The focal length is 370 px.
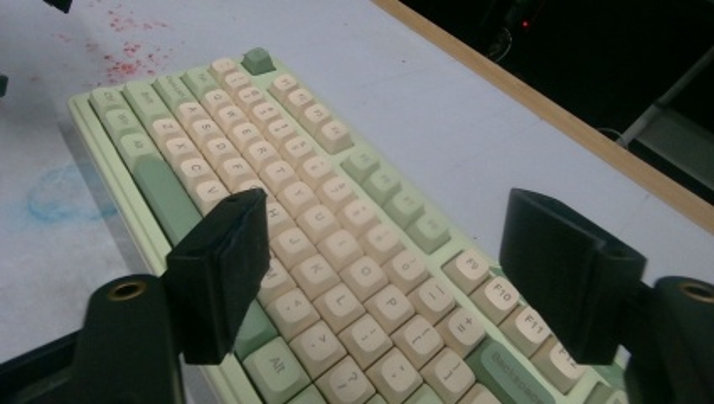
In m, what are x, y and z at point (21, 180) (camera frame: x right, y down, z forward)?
(-0.185, -0.012, 0.200)

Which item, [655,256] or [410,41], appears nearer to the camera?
[655,256]

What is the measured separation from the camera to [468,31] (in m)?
1.638

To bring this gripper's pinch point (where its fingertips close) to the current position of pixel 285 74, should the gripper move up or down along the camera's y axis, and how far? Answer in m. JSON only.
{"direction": "up", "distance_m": 0.096}

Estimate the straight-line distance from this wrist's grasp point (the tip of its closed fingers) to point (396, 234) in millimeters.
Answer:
77

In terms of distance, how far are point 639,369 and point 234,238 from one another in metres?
0.077

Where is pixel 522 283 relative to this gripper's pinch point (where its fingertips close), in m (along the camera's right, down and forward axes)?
(0.033, 0.014, -0.022)

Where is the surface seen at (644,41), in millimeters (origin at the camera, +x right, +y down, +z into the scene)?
(1007, -563, 1271)

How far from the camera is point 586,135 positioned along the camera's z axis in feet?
1.320

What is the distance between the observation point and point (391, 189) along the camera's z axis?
0.677ft

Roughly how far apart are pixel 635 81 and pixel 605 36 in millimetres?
205

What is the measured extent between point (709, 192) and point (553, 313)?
1.670 meters

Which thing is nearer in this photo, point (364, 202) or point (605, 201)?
point (364, 202)

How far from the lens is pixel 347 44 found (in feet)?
1.297

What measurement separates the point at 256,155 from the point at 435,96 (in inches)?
8.61

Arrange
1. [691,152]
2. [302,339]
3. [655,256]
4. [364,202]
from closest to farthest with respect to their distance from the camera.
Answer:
[302,339], [364,202], [655,256], [691,152]

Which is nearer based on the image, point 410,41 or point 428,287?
point 428,287

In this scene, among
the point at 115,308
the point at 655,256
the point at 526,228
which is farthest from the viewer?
the point at 655,256

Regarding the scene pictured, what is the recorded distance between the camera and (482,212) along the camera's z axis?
0.877 feet

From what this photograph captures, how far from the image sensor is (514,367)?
0.508 feet

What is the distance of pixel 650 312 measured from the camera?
61 millimetres

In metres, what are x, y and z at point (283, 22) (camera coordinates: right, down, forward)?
(-0.078, -0.194, 0.394)

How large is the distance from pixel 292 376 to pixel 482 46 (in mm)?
1879

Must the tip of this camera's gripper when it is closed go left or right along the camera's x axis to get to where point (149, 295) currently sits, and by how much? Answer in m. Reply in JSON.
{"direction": "left", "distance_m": 0.045}

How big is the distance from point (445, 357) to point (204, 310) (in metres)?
0.119

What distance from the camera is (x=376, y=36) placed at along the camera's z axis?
1.390ft

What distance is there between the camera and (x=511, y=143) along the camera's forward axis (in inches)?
13.26
